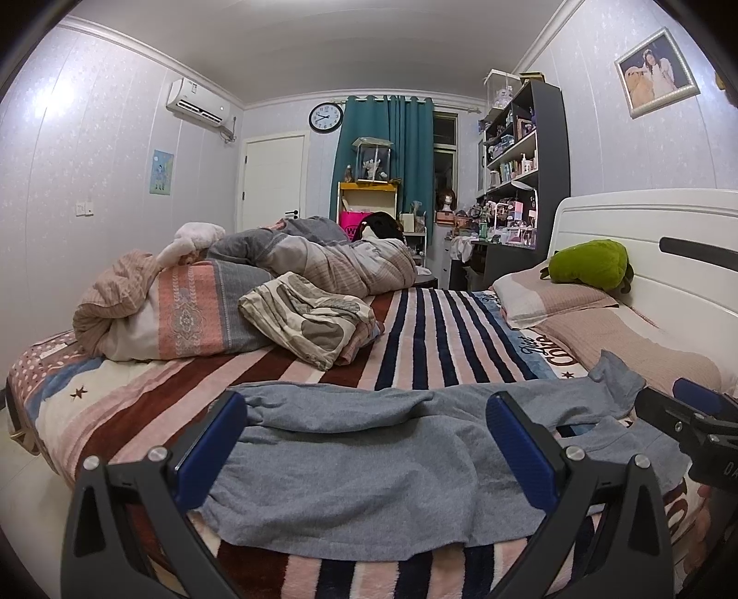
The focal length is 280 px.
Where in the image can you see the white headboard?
[646, 221]

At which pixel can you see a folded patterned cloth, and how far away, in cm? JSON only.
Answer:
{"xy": [314, 318], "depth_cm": 63.9}

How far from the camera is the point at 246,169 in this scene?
311.2 cm

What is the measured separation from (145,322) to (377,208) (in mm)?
2743

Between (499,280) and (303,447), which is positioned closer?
(303,447)

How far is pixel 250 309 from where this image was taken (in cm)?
62.3

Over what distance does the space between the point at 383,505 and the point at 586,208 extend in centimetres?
155.3

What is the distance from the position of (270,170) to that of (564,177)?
10.430 ft

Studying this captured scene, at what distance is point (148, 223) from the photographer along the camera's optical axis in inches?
73.01

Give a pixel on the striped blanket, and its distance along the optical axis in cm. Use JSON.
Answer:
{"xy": [429, 341], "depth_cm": 78.6}

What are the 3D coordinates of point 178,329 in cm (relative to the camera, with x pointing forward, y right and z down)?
(53.0, -42.0, 4.3)

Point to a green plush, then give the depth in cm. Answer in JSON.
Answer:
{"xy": [591, 265], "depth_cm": 80.1}

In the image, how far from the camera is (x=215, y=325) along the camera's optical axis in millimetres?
588

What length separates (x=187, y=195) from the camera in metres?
2.31

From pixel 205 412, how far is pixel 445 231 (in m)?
3.08

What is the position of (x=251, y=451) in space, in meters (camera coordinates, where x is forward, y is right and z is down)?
(0.308, -0.148, 0.181)

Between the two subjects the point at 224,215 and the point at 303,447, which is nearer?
the point at 303,447

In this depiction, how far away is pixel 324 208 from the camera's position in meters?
3.16

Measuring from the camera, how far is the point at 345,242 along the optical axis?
1.10 meters

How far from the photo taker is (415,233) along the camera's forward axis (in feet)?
9.43

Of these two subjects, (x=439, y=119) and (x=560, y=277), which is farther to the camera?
(x=439, y=119)
